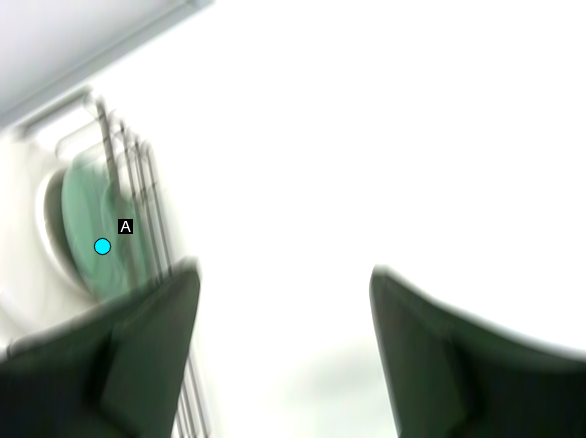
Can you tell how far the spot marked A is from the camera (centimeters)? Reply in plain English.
It's about 34.7 centimeters away.
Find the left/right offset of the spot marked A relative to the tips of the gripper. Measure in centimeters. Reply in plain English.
My estimate is 16.1 centimeters left.
